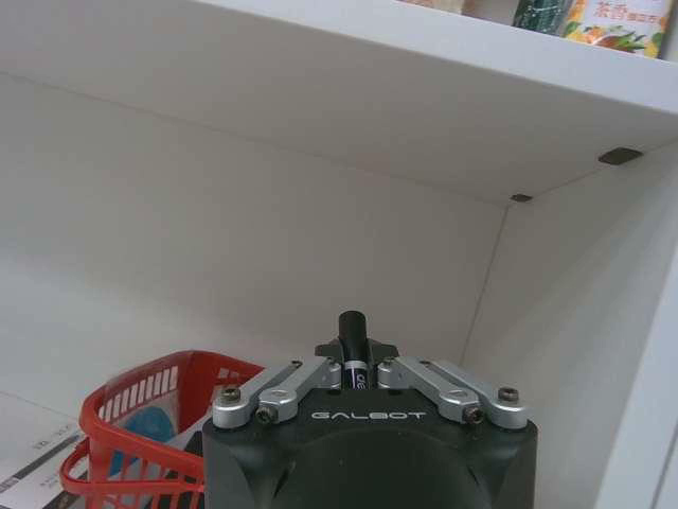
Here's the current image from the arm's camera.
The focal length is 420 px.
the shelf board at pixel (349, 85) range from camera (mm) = 209
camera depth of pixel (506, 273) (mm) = 335
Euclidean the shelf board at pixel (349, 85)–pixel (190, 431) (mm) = 324
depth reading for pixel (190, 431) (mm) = 372
